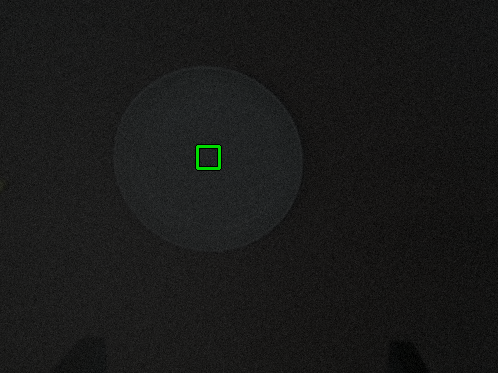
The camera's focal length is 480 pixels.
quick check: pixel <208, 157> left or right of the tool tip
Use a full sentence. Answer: Compared with the jaws, pixel <208, 157> is off to the left.
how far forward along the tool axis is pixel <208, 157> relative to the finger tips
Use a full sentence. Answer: Moving straight along its axis, the tool tip reaches the level of pixel <208, 157> after 36.3 centimeters.
